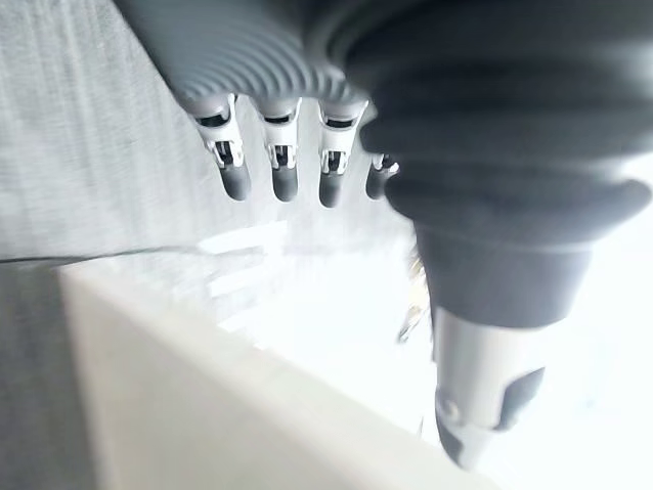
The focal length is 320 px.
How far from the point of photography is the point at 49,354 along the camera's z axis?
0.564 metres

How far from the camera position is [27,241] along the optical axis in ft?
1.724

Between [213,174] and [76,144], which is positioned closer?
[76,144]

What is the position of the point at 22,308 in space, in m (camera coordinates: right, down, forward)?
(-0.508, 0.106, 0.529)

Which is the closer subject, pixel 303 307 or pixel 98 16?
pixel 98 16

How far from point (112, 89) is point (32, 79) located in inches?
4.39

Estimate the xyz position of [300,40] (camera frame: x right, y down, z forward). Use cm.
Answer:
(-0.5, -4.1, 6.6)

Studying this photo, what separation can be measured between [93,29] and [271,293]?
67.7 centimetres

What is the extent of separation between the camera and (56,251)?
0.556 meters

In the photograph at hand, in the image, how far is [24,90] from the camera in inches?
19.75

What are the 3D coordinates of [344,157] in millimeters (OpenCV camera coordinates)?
(8, -42, 155)

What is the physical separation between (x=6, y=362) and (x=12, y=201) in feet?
0.880

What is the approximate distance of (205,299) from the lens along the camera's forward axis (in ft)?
2.559

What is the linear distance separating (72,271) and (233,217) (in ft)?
1.159

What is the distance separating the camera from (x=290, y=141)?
159mm

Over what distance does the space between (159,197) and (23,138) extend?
8.56 inches

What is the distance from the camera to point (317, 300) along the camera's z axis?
3.646ft

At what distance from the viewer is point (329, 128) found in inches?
5.38

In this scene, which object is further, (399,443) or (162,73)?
(399,443)

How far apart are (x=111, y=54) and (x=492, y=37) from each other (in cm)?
73.3

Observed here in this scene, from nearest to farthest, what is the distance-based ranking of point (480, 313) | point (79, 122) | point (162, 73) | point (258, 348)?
point (480, 313) < point (162, 73) < point (258, 348) < point (79, 122)

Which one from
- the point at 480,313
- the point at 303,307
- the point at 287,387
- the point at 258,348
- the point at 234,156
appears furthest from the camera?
the point at 303,307

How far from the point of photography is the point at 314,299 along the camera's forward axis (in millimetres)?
1095
